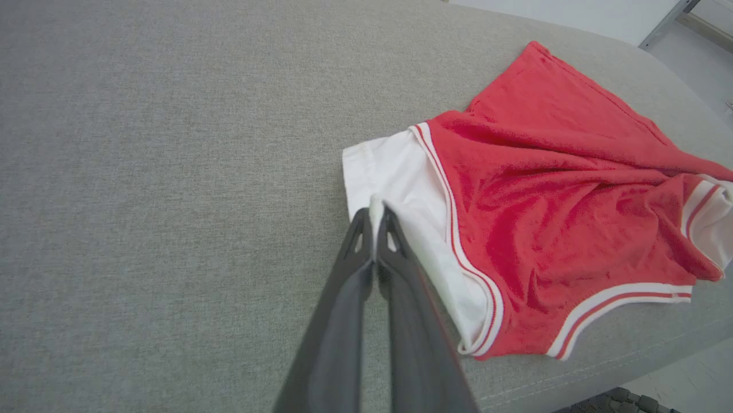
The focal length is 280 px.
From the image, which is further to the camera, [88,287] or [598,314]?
[598,314]

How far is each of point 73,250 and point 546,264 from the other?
11.47 inches

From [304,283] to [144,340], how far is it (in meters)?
0.09

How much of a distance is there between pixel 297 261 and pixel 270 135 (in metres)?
0.10

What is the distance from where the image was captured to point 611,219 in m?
0.22

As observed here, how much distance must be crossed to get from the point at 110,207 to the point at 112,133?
0.185 feet

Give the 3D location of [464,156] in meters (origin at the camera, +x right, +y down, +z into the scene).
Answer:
(0.073, -0.029, 0.207)

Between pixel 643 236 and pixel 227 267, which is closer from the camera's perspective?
pixel 227 267

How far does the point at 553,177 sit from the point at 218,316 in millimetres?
254

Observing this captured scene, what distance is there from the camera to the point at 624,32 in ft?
4.01

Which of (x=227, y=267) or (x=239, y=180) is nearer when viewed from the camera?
(x=227, y=267)

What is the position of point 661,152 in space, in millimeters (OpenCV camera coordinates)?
(287, -42, 256)

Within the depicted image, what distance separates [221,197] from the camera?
0.18 m

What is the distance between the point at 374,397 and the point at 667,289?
24.4cm

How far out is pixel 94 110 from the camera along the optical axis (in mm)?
189

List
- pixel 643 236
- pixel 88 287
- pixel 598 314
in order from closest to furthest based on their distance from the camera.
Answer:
pixel 88 287 → pixel 598 314 → pixel 643 236

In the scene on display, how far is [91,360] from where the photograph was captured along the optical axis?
13.2cm

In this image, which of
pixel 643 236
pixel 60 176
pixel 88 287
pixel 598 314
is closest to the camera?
pixel 88 287

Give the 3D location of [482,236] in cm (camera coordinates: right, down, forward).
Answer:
(8.1, 2.8, 19.2)

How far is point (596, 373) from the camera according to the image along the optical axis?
0.18 metres

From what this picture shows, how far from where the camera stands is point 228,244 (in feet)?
0.55

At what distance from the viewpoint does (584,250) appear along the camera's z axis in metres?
0.20

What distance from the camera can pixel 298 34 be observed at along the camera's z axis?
0.27 meters
